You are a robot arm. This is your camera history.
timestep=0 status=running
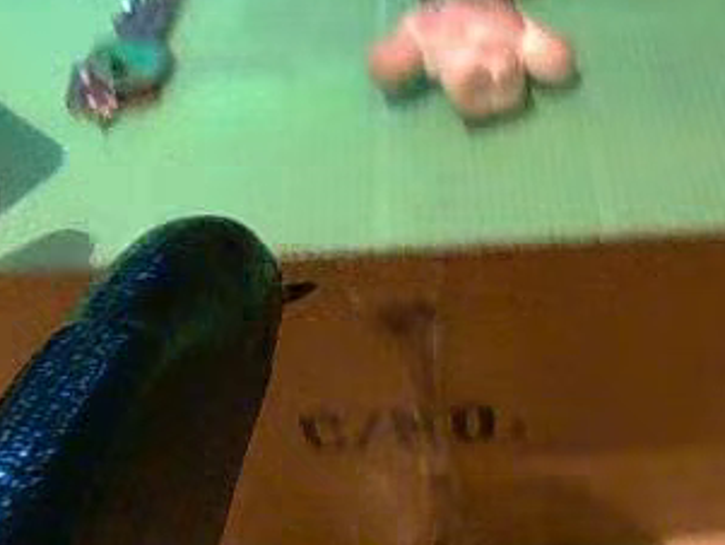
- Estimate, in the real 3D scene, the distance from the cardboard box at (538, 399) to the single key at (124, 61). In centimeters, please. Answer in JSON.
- {"result_cm": 31.1}
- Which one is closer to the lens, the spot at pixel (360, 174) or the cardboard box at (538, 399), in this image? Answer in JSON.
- {"result": "spot at pixel (360, 174)"}
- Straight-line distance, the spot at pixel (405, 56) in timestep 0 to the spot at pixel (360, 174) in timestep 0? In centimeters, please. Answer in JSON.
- {"result_cm": 3.4}
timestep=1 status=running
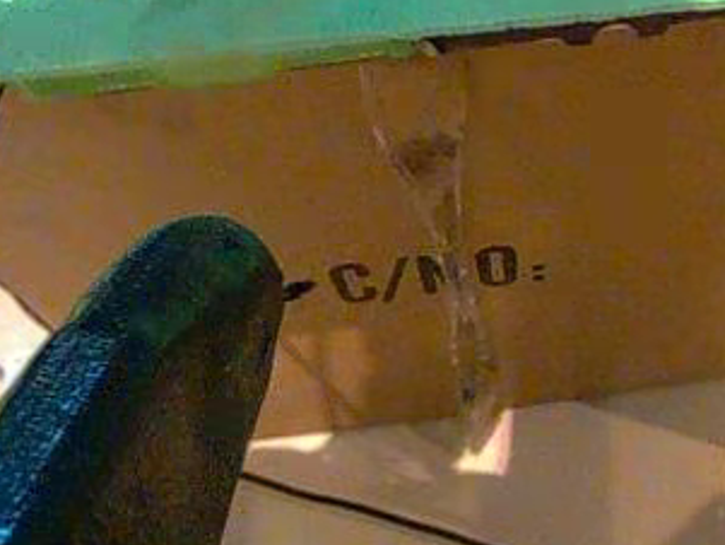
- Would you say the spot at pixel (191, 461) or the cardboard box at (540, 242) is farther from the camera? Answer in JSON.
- {"result": "cardboard box at (540, 242)"}
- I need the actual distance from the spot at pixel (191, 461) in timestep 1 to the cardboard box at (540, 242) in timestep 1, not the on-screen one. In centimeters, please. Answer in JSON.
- {"result_cm": 47.1}
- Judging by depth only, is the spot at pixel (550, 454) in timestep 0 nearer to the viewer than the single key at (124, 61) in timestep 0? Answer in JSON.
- {"result": false}
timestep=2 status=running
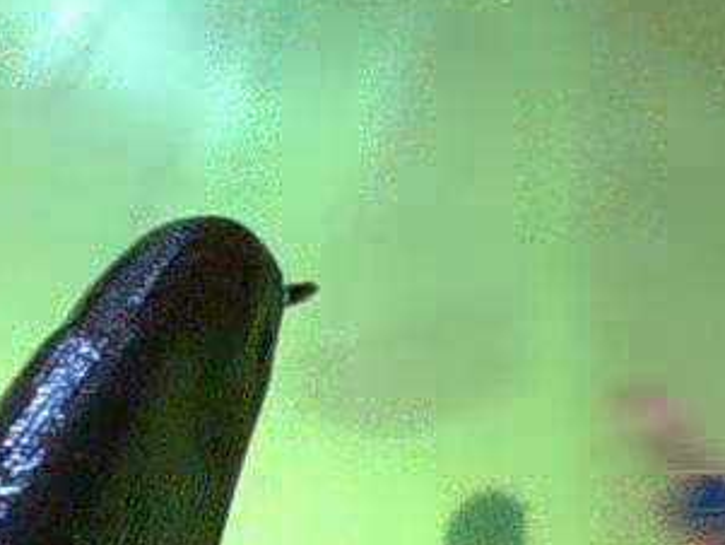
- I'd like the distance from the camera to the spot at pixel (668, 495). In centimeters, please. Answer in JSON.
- {"result_cm": 21.8}
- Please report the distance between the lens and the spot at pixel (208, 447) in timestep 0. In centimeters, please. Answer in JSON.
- {"result_cm": 8.6}
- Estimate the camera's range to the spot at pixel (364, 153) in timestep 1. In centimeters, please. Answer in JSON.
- {"result_cm": 45.6}
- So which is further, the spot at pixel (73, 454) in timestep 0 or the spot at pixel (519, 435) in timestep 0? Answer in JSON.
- {"result": "spot at pixel (519, 435) in timestep 0"}
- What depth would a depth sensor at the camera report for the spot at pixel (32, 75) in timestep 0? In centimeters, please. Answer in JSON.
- {"result_cm": 30.4}
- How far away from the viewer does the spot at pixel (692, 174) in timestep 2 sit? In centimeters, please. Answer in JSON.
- {"result_cm": 29.6}
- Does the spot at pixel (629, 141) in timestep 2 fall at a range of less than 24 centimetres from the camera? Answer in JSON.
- {"result": false}
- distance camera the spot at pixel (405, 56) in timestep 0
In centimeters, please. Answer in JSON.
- {"result_cm": 25.8}
